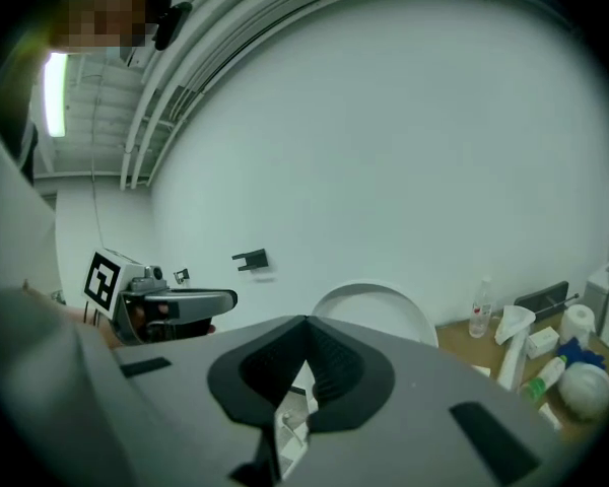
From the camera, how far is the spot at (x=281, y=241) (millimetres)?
726

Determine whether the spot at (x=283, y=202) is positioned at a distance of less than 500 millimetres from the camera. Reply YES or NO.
NO

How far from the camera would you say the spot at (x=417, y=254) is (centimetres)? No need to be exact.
47

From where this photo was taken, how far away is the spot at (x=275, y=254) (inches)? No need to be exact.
30

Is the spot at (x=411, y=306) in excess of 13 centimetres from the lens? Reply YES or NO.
YES

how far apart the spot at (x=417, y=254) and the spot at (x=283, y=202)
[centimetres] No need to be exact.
59

